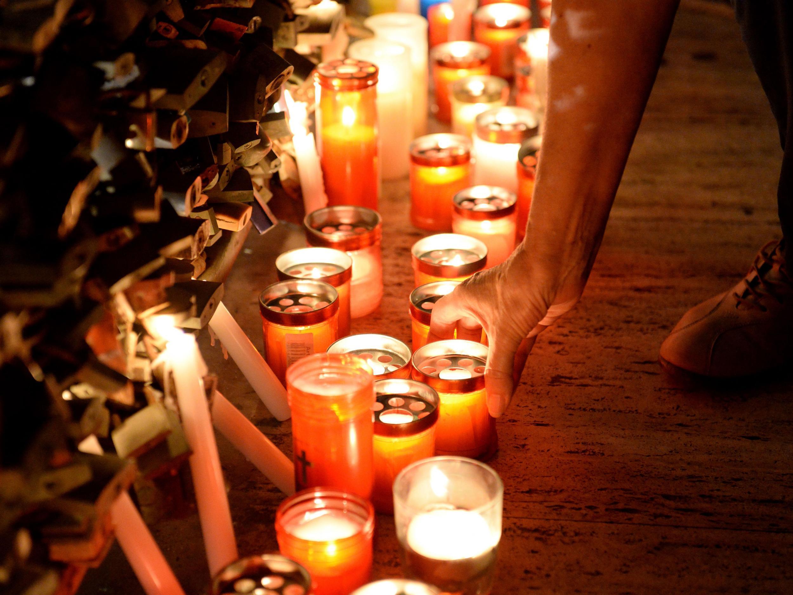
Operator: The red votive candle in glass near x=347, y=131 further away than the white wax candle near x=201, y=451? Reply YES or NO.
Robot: YES.
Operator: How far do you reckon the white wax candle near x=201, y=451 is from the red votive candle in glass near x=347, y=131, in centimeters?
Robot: About 50.3 cm.
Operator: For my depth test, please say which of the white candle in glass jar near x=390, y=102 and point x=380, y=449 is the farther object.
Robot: The white candle in glass jar near x=390, y=102.
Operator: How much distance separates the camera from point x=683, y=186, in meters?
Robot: About 1.386 m.
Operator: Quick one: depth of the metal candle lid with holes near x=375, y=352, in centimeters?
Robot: About 96.8 cm.
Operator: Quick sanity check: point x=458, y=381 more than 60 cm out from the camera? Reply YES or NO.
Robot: YES.
